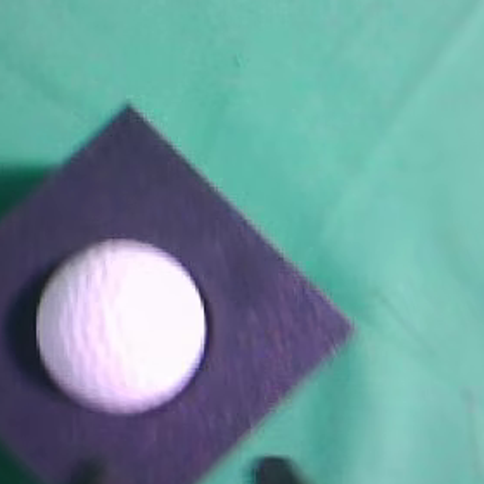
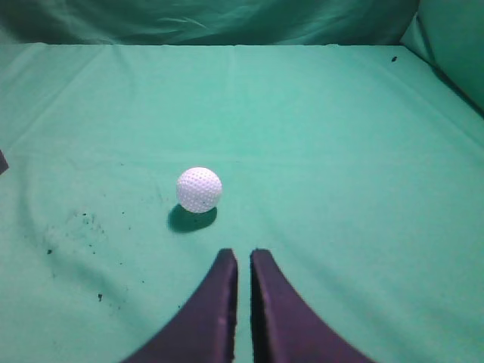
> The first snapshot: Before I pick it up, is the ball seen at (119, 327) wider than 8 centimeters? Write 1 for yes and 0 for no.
0
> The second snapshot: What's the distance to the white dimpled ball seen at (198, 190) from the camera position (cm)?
Roughly 31.2 centimeters
